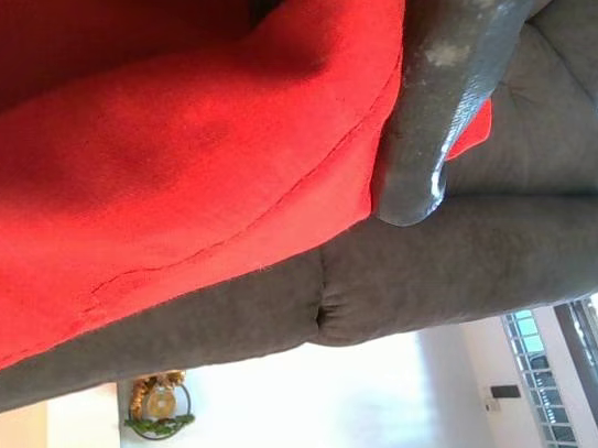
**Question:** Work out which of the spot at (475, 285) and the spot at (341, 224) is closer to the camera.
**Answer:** The spot at (341, 224)

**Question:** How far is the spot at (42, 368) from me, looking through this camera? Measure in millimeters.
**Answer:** Approximately 489mm

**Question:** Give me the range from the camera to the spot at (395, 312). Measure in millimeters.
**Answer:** Approximately 665mm

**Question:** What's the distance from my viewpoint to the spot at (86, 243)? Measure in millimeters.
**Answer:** Approximately 61mm

